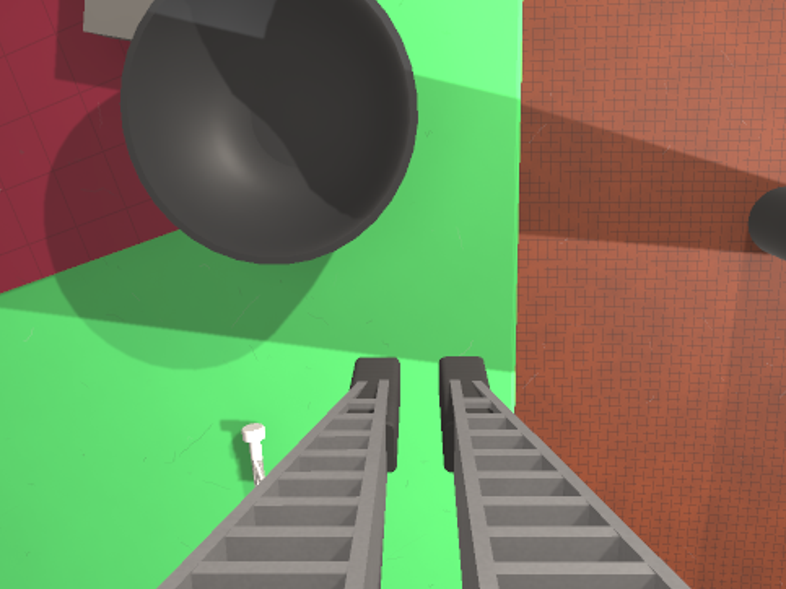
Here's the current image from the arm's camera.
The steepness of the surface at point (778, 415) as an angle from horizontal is 0°.
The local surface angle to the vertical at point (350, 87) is 81°.
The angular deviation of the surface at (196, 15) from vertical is 21°.
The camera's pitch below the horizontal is 74°.
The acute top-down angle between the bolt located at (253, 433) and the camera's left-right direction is 85°.
